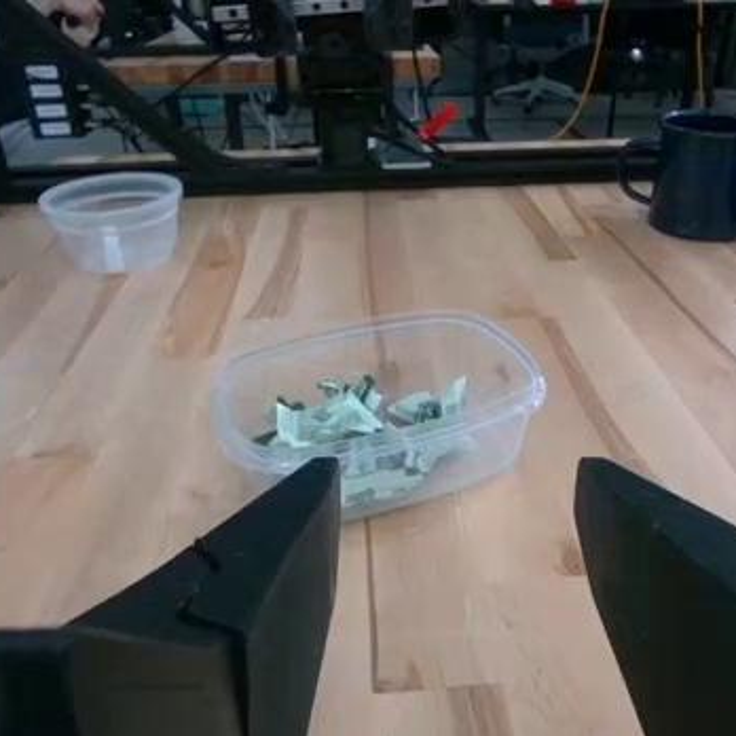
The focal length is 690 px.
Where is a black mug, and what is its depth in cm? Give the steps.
Location: (715, 149)
Edge pixels: (677, 236), (708, 113)
Size in the image = sqrt((708 - 677)**2 + (236 - 113)**2) = 127 px
True size ~ 11.0 cm
Depth = focal length * true size / size in the image = 690 * 11.0 / 127 = 59.8 cm
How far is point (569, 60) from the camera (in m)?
3.47
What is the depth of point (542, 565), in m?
0.28
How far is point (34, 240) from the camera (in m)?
0.59
